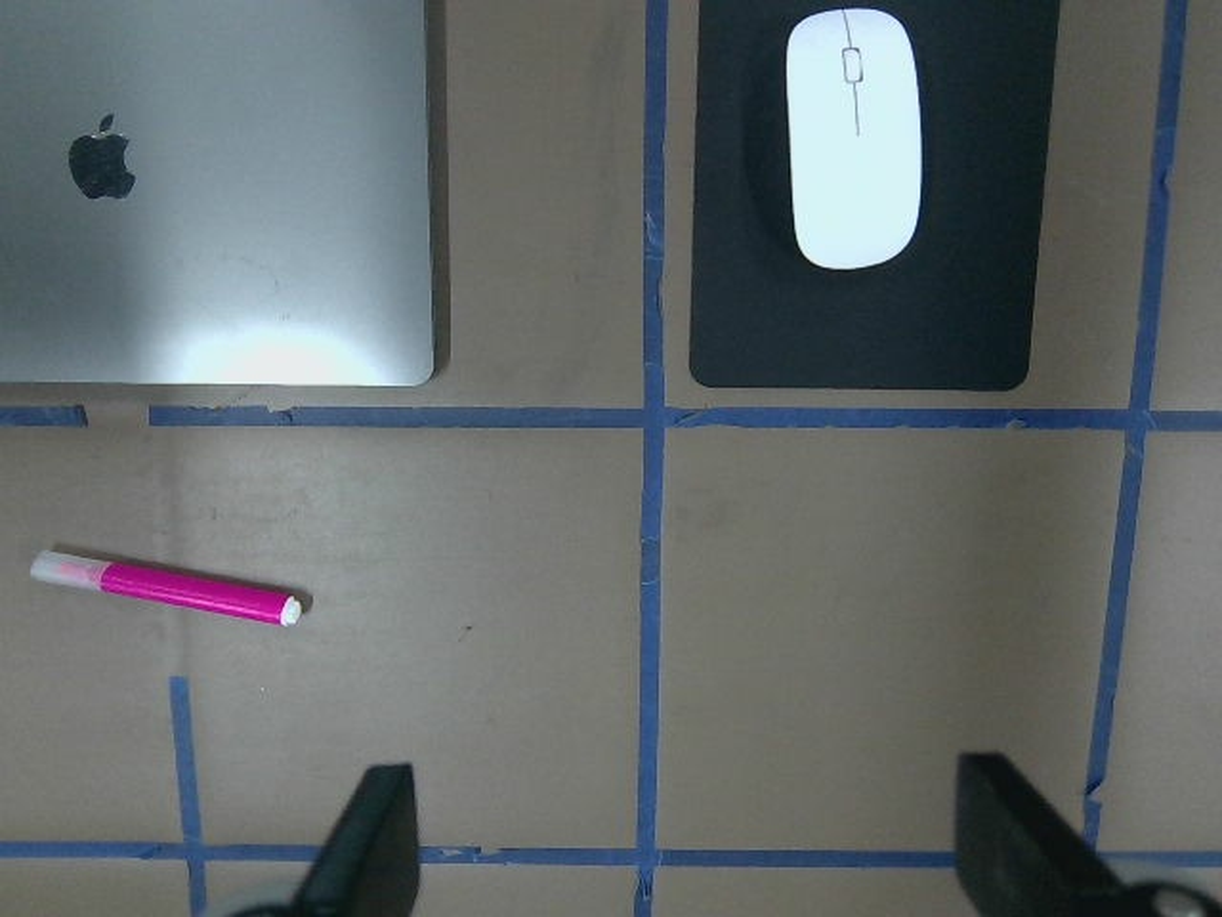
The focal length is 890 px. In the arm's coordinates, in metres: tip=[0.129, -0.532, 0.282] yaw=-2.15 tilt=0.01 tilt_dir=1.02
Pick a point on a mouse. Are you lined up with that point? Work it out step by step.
Mouse: at (852, 134)
Going straight down, the gripper lands at: (646, 509)
Offset right in the picture ≈ 0.092 m
Offset up in the picture ≈ 0.171 m
Picture right, in the arm's axes = (cos(yaw), sin(yaw)) = (cos(-2.15), sin(-2.15)) = (-0.547, -0.837)
Picture up, in the arm's axes = (-sin(yaw), cos(yaw)) = (0.837, -0.547)
Move = offset right * picture right + offset up * picture up = 0.092 * (-0.547, -0.837) + 0.171 * (0.837, -0.547) = (0.093, -0.171) m
New position = tip + move = (0.129, -0.532) + (0.093, -0.171) = (0.222, -0.703) m
Length of the move = sqrt(0.093^2 + (-0.171)^2) = 0.195 m
Lined up (within 0.02 m)? 0.195 >= 0.02, so no
